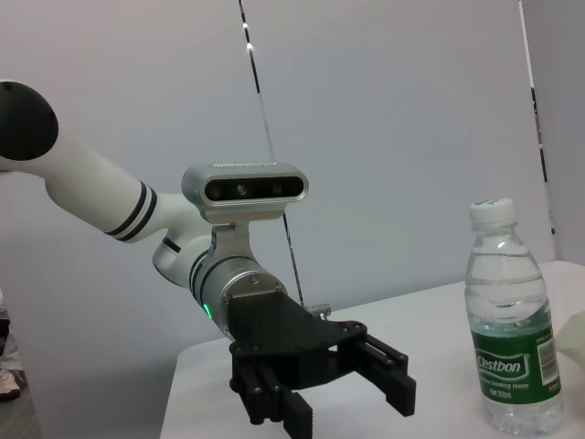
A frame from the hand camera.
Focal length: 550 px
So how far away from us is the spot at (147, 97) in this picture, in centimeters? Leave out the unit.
78.7
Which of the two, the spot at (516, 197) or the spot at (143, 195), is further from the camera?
spot at (516, 197)
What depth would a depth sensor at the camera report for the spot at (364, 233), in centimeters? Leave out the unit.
85.0
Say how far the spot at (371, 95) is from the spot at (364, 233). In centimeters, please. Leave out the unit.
20.7
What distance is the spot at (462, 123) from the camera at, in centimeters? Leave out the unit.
83.6
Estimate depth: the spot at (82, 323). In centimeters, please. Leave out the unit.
80.0
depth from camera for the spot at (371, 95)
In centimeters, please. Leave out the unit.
82.0
